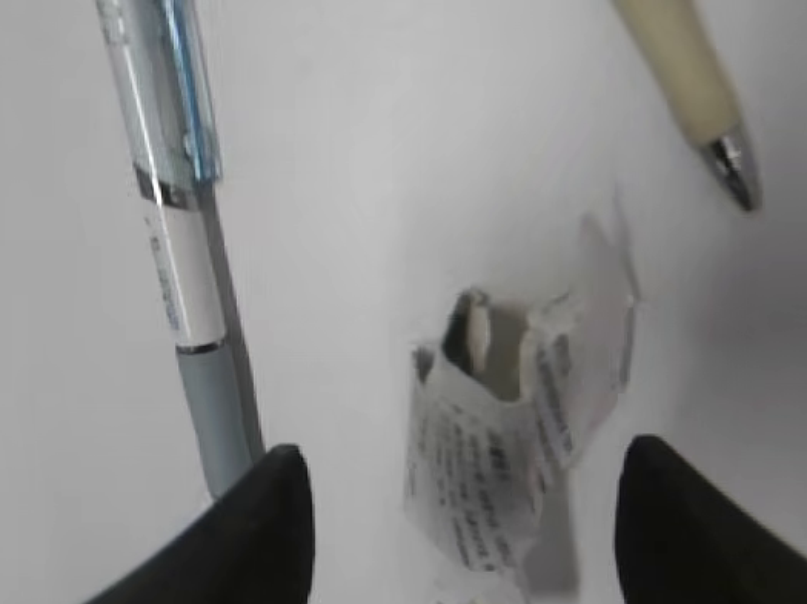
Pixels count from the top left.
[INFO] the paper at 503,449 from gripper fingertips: 1.0 cm
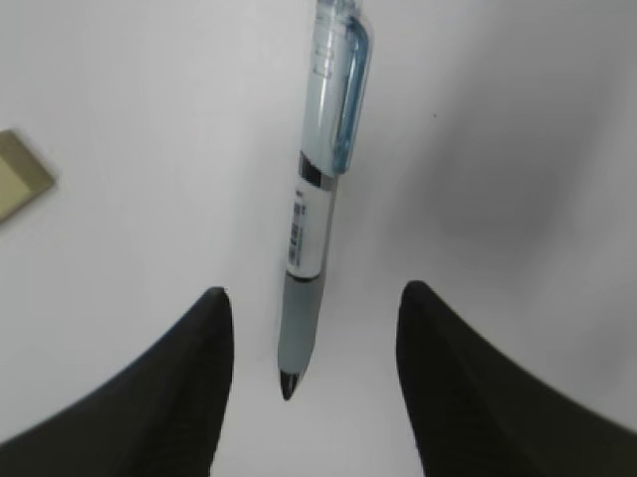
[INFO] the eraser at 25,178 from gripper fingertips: 10.2 cm
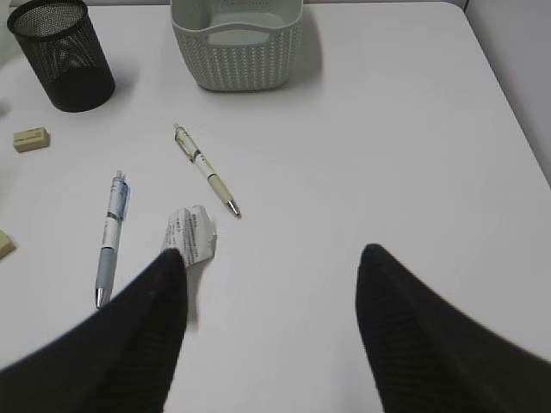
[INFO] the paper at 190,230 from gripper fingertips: 25.1 cm
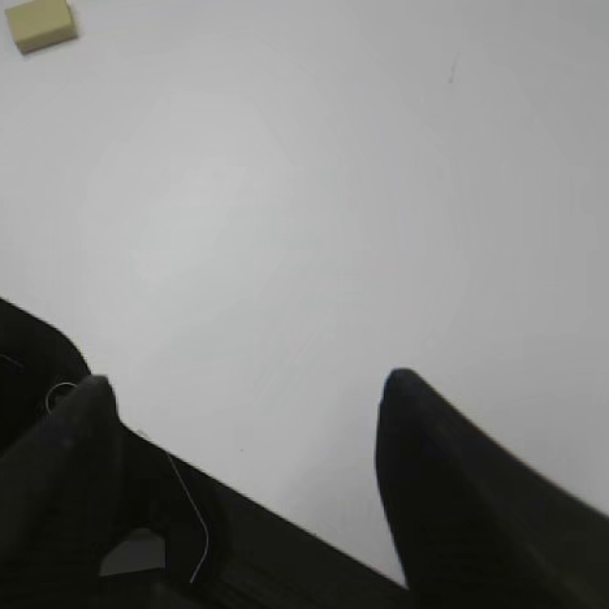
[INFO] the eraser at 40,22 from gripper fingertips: 28.5 cm
